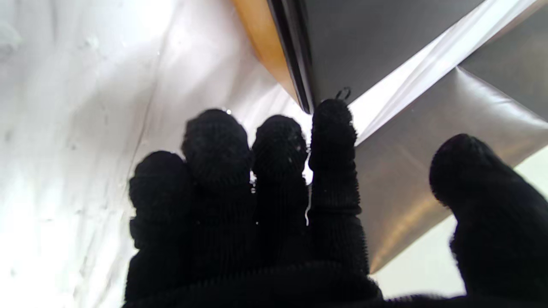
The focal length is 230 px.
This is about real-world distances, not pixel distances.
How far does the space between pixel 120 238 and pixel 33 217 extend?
0.285 ft

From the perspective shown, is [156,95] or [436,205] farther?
[436,205]

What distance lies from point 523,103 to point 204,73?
51.4 cm

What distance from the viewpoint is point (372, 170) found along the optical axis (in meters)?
0.423

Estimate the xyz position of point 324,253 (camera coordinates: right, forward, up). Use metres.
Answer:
(0.022, 0.098, -0.041)

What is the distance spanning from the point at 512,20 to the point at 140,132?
659 millimetres

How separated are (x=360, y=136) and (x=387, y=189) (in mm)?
103

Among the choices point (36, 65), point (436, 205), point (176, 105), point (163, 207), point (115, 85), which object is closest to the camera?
point (163, 207)

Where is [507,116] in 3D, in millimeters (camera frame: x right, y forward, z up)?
(388, 381, 63)

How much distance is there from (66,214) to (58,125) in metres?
0.090

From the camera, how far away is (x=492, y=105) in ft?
1.301

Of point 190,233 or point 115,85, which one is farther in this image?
point 115,85

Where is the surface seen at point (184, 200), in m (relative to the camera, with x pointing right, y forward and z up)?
(-0.030, 0.080, -0.016)

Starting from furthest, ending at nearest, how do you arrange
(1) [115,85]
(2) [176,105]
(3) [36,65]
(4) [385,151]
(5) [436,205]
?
(4) [385,151], (5) [436,205], (2) [176,105], (1) [115,85], (3) [36,65]

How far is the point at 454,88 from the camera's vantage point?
1.416 feet

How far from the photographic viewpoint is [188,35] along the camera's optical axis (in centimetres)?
13.9

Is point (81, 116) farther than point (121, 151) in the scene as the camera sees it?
No

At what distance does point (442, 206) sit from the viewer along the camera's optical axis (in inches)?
14.14

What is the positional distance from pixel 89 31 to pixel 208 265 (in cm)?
12.4

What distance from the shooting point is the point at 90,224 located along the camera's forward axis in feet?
0.672

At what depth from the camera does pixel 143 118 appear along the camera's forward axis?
0.162m

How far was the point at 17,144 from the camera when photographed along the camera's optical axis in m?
0.129

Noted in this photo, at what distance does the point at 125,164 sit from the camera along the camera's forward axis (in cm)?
18.0
